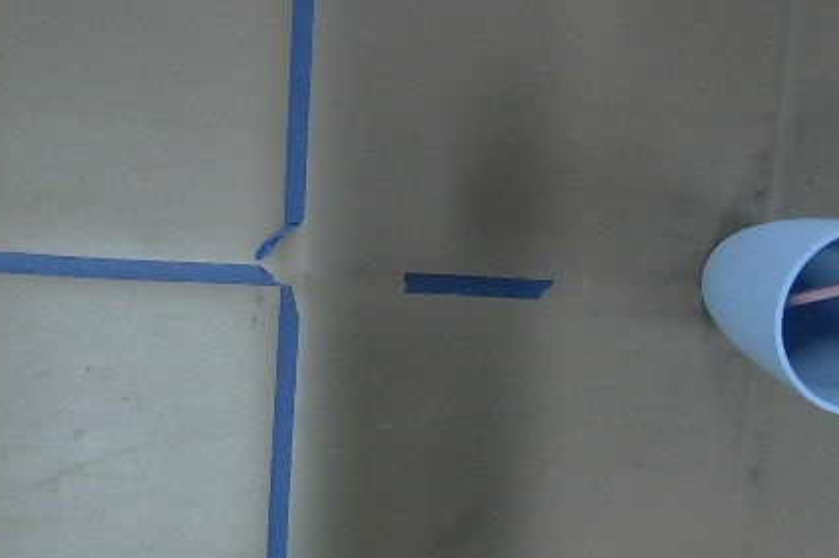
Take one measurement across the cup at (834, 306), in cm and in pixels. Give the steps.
Actual span ≈ 7.8 cm
Edge pixels: (834, 219), (834, 412)
Span in pixels = 412 - 219 = 193 px
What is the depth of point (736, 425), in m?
0.475
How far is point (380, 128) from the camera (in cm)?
44.6
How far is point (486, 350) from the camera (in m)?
0.463
